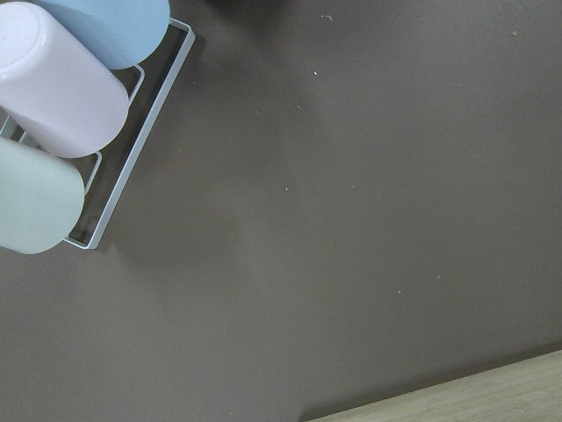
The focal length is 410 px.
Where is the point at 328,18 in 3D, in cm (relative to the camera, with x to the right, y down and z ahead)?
(4.5, -18.4, 38.4)

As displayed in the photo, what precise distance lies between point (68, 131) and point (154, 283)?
159 mm

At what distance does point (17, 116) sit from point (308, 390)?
306mm

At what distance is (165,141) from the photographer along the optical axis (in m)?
0.387

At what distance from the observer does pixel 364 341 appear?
0.357 metres

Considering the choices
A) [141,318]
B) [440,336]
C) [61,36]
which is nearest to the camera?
[61,36]

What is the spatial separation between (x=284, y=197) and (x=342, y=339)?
0.136m

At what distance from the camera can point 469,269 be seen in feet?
1.162

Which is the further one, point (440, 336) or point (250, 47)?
point (250, 47)

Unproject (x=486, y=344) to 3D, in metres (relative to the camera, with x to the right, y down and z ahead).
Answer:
(0.174, 0.111, 0.348)

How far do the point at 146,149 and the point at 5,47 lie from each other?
16.0 centimetres

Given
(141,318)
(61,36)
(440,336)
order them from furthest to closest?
(141,318), (440,336), (61,36)

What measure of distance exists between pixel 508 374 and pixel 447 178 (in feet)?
0.559

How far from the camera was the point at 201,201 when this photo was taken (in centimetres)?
38.0

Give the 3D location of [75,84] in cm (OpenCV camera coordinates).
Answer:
(-13.3, -8.3, 26.3)

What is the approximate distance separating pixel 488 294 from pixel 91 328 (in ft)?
1.172

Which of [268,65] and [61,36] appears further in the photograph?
[268,65]

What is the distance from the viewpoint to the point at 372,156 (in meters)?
0.369

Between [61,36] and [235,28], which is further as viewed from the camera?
[235,28]

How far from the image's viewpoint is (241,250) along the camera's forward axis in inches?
14.68

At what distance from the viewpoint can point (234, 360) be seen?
36.5 centimetres

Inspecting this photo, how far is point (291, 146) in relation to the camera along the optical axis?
0.377m

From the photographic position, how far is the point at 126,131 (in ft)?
1.276
